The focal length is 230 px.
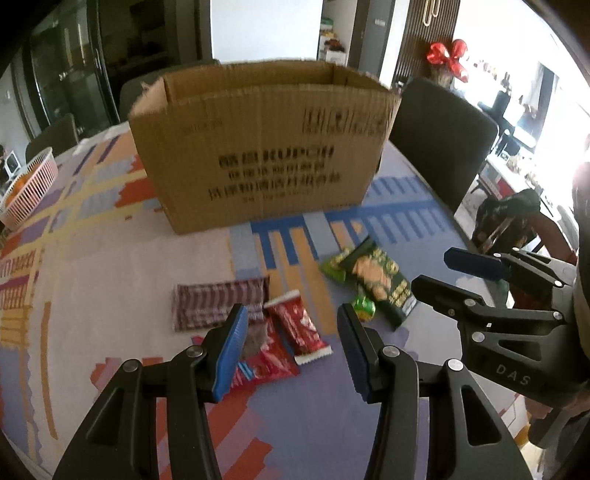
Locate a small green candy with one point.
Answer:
(363, 308)

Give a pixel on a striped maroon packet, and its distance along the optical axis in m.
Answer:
[218, 303], 0.191 m

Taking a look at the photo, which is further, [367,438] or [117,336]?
[117,336]

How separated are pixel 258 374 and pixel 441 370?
0.132 m

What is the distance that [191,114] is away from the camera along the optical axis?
0.128m

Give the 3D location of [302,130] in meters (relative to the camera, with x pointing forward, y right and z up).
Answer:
(0.165, 0.008, 0.097)

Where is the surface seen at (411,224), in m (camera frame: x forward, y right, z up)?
(0.267, 0.156, 0.035)

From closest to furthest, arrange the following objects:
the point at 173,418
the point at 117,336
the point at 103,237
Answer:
1. the point at 173,418
2. the point at 117,336
3. the point at 103,237

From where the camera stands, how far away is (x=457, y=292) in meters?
0.104

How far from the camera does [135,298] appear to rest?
192mm

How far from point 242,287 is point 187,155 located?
0.125 metres

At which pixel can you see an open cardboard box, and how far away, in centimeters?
[258, 148], 17.0 centimeters

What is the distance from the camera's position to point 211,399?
2.40 inches

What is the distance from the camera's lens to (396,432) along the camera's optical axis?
4.0 cm

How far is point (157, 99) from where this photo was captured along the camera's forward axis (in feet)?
0.556

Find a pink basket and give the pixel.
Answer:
(30, 185)

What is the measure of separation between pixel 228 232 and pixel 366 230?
0.517 ft

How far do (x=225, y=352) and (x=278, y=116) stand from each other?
0.157 metres

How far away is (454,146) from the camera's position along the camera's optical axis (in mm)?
486

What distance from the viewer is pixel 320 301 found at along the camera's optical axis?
0.207m

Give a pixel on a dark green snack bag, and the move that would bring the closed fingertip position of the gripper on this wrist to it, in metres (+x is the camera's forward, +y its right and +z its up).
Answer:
(380, 281), offset (0.069, 0.083, 0.007)

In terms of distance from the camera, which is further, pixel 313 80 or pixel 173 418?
pixel 313 80
